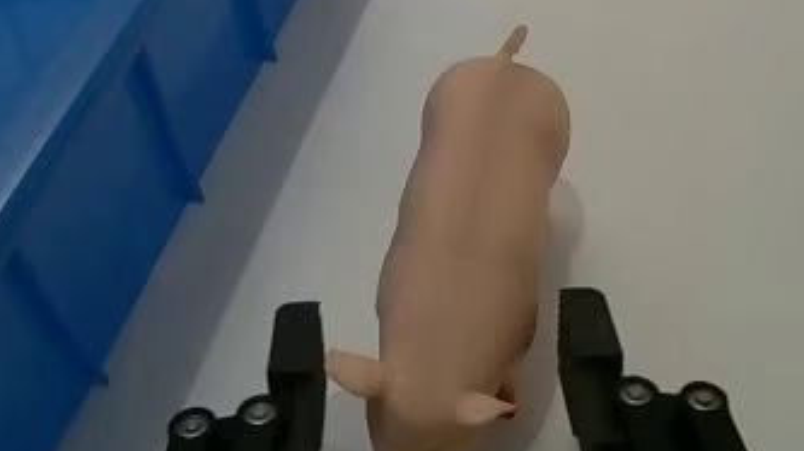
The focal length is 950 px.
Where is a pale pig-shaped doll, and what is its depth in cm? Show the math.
Position in the image: (464, 213)
Edge pixels: (385, 262), (538, 295)
Apparent span = √((538 − 385)² + (295 − 262)²) = 157 px
Real span ≈ 2.7 cm
Distance from the camera = focal length × real span / apparent span = 950 × 2.7 / 157 = 16.3 cm
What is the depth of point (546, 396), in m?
0.19
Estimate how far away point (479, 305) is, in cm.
15.8
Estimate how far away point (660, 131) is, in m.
0.24
